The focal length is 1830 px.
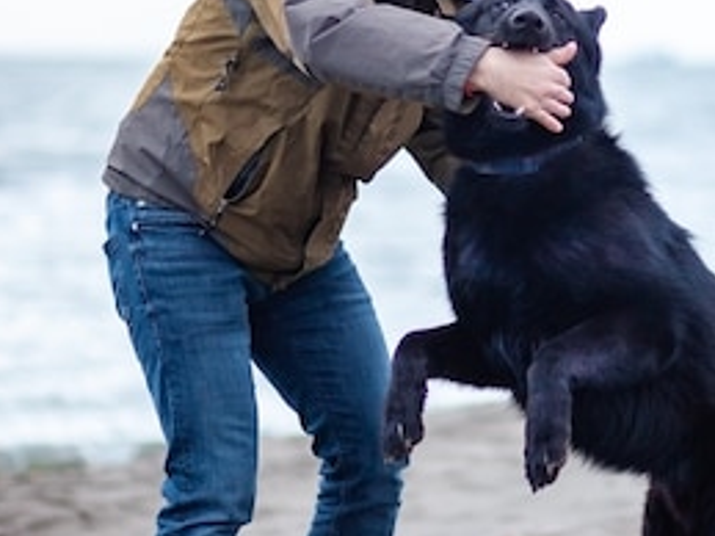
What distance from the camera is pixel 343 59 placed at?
345 centimetres

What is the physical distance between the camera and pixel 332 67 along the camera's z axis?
3470 millimetres

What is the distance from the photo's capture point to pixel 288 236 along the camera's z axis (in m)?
4.04

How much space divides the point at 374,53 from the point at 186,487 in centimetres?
111

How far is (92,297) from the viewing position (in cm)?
1513

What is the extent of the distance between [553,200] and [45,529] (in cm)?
414

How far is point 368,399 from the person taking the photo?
4.29 meters

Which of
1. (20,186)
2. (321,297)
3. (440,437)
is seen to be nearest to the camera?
(321,297)

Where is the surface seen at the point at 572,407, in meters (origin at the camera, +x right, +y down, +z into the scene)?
(0.46, 0.30, 3.86)

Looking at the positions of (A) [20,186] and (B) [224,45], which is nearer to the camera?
(B) [224,45]

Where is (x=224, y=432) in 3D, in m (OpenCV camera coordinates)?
(-0.28, 0.35, 3.98)

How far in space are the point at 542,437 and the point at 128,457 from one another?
5983 millimetres

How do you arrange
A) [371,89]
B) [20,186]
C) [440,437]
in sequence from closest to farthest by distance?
[371,89]
[440,437]
[20,186]

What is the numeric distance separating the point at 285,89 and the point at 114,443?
20.3 ft

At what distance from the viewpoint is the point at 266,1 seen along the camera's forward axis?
366 cm

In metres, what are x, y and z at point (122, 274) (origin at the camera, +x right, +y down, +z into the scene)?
(-0.51, 0.01, 4.06)

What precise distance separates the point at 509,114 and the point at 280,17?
560mm

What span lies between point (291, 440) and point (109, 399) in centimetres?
186

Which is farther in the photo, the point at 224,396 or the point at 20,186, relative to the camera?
the point at 20,186

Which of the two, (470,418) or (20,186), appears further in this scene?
(20,186)

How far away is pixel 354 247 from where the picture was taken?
1856 centimetres

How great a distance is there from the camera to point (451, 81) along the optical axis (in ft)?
11.2

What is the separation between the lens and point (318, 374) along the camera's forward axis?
4.28 meters
